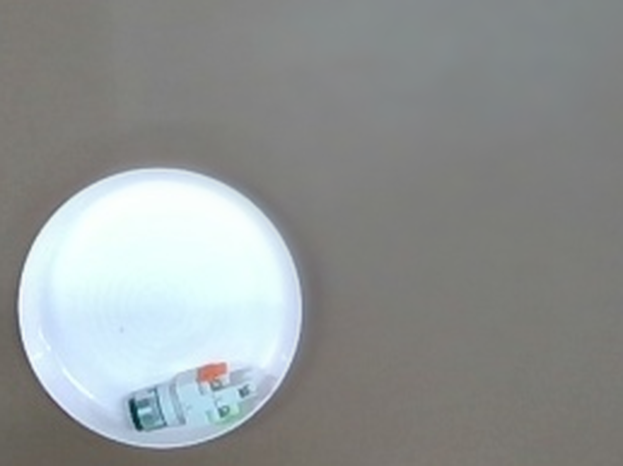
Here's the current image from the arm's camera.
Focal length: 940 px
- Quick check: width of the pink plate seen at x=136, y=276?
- My estimate is 7.4 in.
